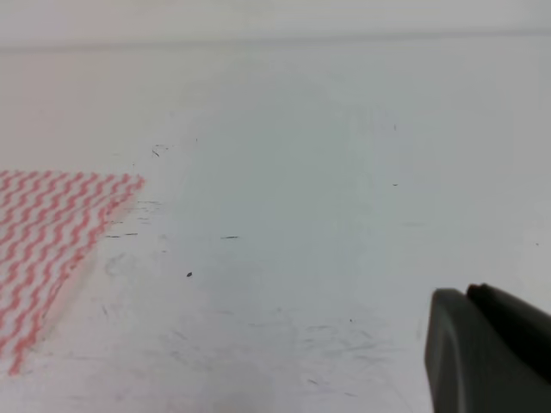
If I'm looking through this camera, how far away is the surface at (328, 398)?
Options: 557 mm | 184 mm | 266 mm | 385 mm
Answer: 266 mm
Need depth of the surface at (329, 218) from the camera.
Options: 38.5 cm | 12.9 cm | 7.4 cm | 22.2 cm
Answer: 38.5 cm
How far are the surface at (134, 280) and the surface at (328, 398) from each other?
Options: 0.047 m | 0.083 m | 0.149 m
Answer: 0.149 m
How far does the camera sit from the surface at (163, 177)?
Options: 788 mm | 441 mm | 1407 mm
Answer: 441 mm
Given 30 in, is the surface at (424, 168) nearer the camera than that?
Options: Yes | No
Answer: Yes
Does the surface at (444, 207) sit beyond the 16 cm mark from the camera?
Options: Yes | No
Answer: Yes
